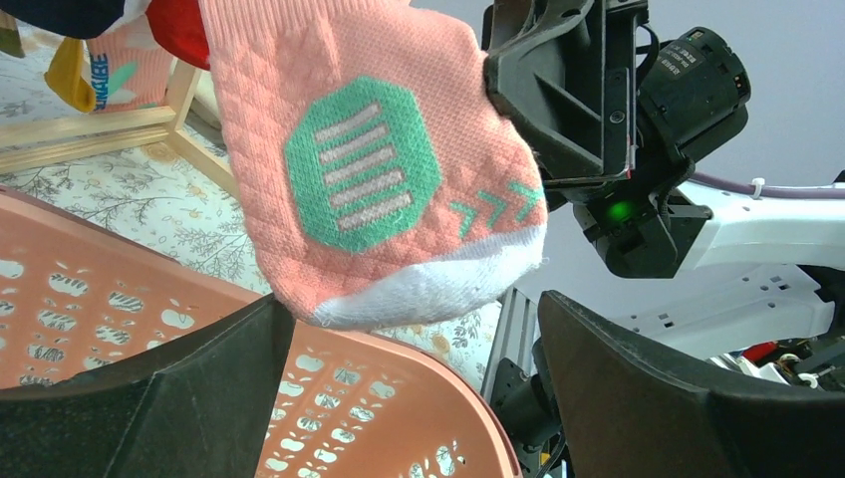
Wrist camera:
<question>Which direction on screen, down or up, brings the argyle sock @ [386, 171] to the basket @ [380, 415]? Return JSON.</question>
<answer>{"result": "down"}</answer>
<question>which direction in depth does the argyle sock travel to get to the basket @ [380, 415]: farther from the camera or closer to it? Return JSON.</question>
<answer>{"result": "farther"}</answer>
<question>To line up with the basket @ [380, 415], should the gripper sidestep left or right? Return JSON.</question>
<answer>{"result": "left"}</answer>
